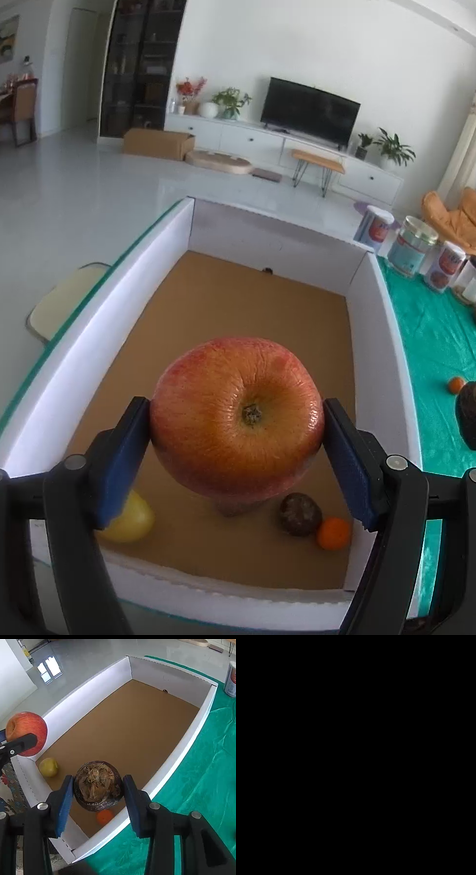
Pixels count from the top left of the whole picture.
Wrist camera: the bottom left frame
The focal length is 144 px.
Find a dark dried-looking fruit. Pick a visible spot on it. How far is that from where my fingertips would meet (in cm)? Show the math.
Where the fingertips would meet: at (98, 781), depth ≈ 12.9 cm
Dark dried-looking fruit: at (98, 786), depth ≈ 9.8 cm
Ahead = object depth − fingertip depth = 9.8 − 12.9 = -3.1 cm
Right of the fingertips ≈ 0.0 cm
Down from the fingertips ≈ -0.5 cm
Straight-line distance = √(ahead² + right² + down²) = √((-3.1)² + 0.0² + (-0.5)²) = 3.1 cm
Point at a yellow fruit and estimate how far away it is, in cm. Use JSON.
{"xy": [48, 767], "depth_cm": 31.6}
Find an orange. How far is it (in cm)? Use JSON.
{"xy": [105, 816], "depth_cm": 23.5}
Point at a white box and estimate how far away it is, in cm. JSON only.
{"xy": [175, 764], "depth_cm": 19.3}
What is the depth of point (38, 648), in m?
3.927
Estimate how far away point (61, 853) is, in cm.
15.5
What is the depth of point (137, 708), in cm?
38.2
